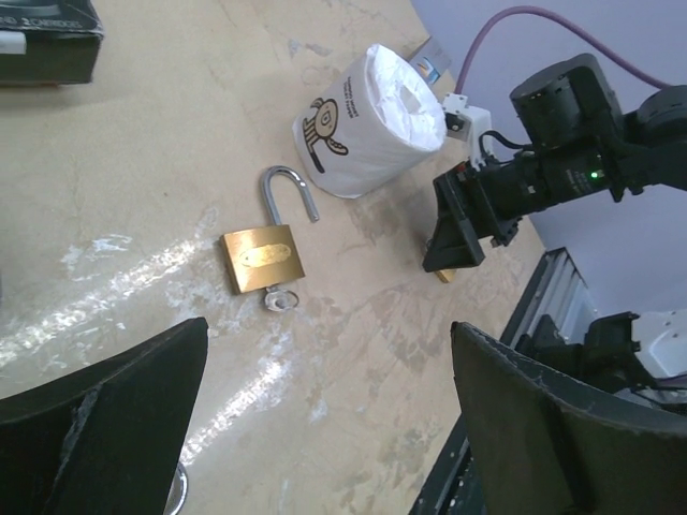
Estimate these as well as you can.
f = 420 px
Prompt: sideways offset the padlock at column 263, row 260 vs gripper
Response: left 2.5 in

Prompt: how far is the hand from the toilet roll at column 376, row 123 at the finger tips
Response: 10.0 in

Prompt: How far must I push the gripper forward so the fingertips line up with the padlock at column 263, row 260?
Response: 6.0 in

